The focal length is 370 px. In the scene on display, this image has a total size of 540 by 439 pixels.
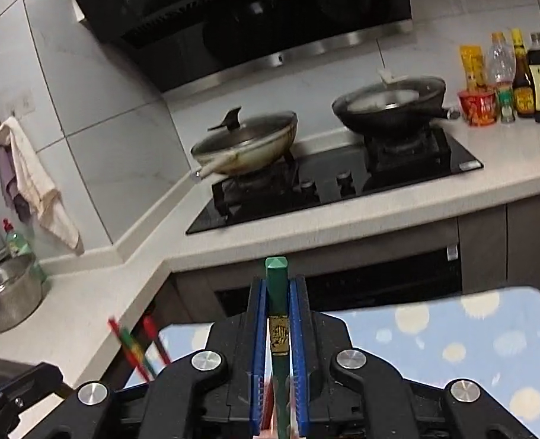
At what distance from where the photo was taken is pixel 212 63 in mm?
1121

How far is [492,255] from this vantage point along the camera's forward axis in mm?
732

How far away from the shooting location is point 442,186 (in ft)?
2.407

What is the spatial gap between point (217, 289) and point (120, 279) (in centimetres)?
24.2

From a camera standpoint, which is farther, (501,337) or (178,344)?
(178,344)

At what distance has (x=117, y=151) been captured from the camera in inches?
38.55

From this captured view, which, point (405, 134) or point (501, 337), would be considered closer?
point (501, 337)

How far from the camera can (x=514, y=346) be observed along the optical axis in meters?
0.389

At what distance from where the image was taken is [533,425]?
0.923 feet

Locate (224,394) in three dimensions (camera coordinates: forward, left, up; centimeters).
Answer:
(7.3, 1.0, -3.8)

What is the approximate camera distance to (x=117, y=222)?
0.930 m

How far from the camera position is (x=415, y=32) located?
41.05 inches

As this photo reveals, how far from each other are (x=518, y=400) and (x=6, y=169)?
1159mm

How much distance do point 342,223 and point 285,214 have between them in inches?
6.60

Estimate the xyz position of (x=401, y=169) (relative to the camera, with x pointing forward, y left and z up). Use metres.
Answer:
(0.874, -0.329, 0.122)

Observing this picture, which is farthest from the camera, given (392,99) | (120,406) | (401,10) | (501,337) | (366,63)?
(366,63)

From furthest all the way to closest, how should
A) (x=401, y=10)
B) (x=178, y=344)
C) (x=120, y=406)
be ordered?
(x=401, y=10)
(x=178, y=344)
(x=120, y=406)

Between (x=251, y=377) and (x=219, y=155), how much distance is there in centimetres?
88.6

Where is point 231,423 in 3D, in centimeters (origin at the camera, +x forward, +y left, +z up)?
(6.6, 0.8, -4.1)

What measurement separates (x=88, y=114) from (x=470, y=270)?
3.412 ft

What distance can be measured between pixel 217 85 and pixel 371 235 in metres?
0.781

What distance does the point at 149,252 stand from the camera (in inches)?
36.19

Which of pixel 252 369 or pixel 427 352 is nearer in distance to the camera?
pixel 252 369
